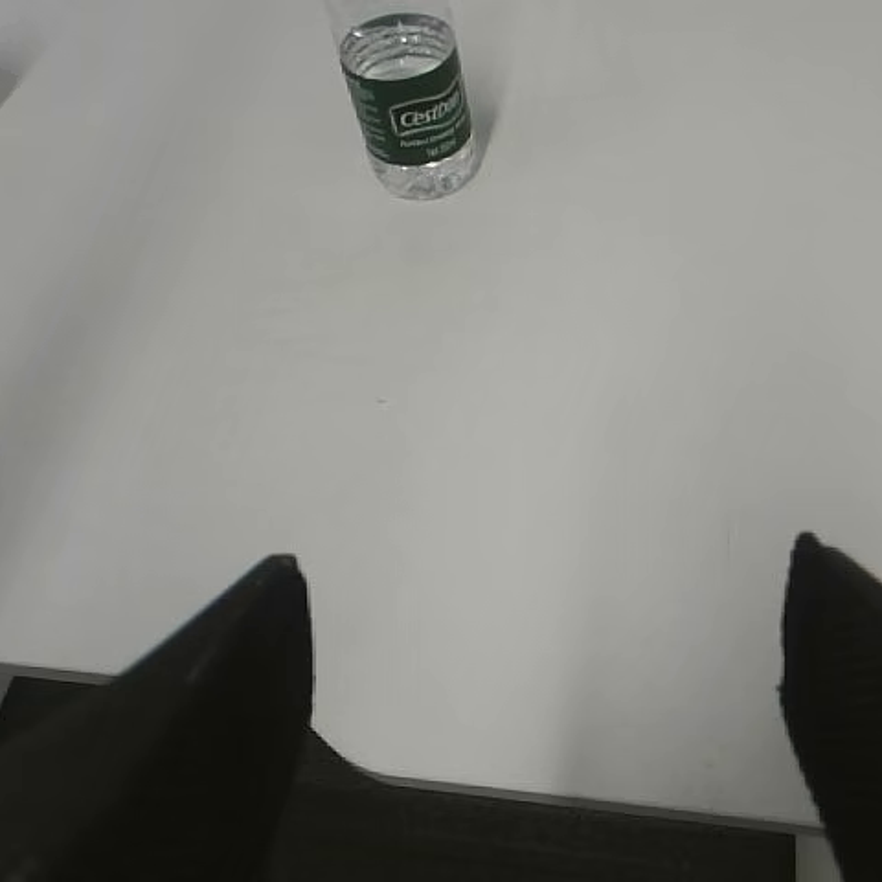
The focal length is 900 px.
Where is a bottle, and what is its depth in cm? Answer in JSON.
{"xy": [405, 101], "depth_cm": 44.4}
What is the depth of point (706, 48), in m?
0.558
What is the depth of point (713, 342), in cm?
42.5
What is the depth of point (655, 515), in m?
0.374
